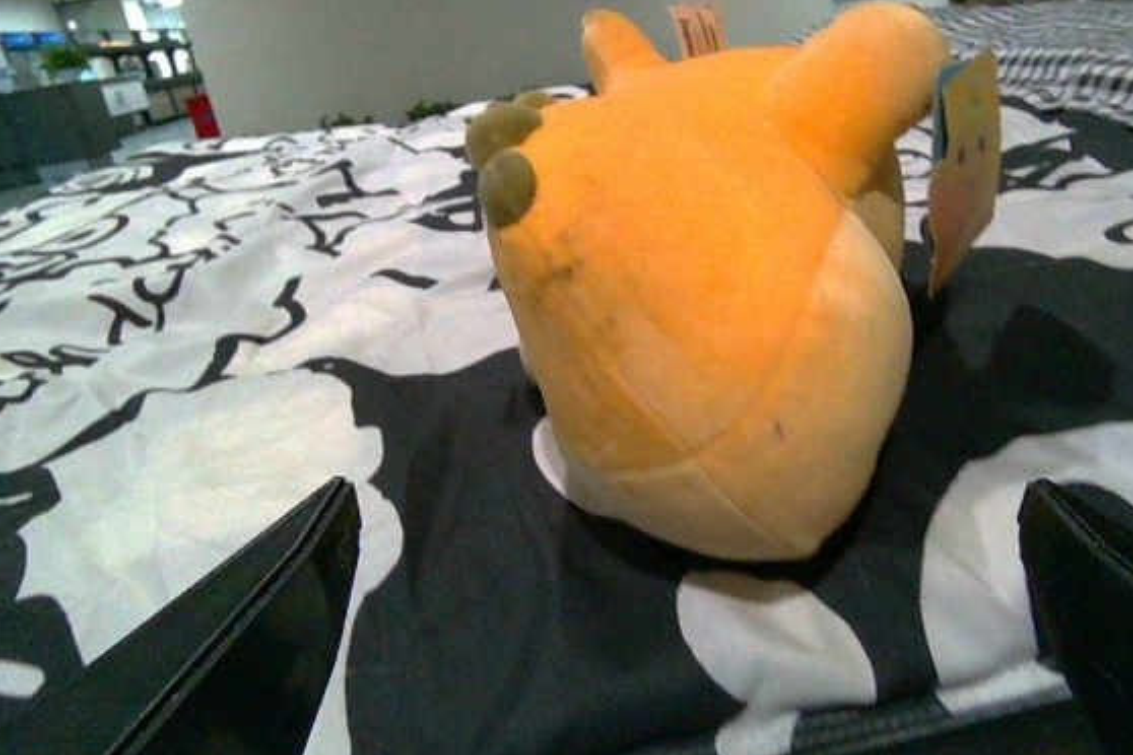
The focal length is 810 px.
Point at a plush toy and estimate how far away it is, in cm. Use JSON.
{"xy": [695, 220], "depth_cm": 18.1}
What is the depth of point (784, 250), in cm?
17.9
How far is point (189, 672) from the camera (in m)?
0.067
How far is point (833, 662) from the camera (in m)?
0.191
